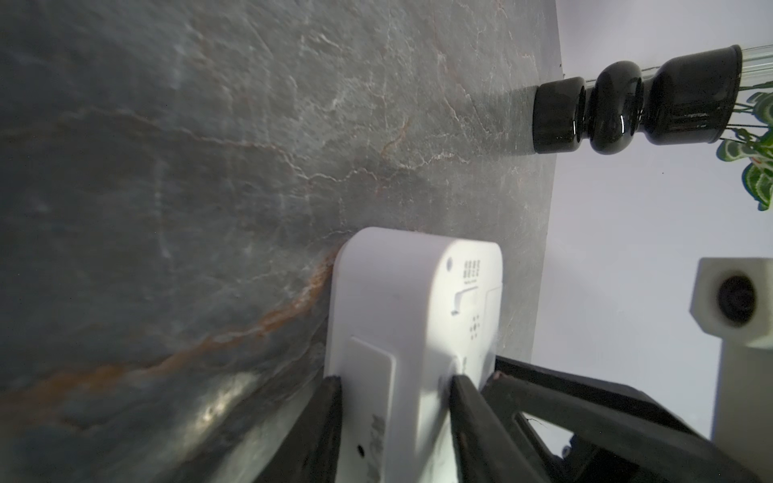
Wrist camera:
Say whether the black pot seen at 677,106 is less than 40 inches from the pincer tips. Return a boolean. true
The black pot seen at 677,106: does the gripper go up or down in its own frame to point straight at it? up
